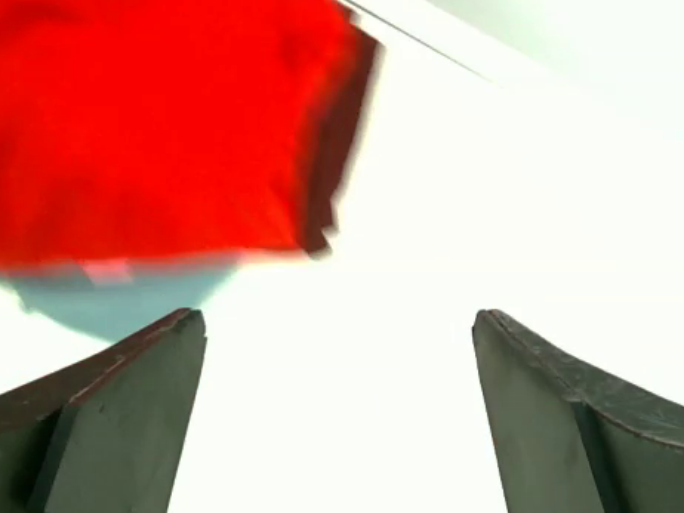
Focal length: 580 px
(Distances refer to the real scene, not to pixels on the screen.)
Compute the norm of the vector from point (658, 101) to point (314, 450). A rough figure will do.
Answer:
The real-world distance between point (658, 101) and point (314, 450) is approximately 360 millimeters.
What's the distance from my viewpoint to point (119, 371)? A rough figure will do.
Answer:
From the viewpoint of this photo, point (119, 371) is 101 millimeters away.
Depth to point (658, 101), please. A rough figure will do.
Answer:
Looking through the camera, point (658, 101) is about 421 millimeters away.
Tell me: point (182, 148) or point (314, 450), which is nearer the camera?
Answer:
Of point (182, 148) and point (314, 450), nearest the camera position is point (182, 148).
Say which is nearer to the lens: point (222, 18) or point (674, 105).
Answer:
Out of point (222, 18) and point (674, 105), closest to the camera is point (222, 18).
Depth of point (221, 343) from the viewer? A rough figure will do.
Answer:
Judging by eye, point (221, 343) is 409 millimeters from the camera.
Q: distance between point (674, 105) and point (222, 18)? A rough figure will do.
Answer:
Measured point to point, point (674, 105) and point (222, 18) are 337 millimeters apart.
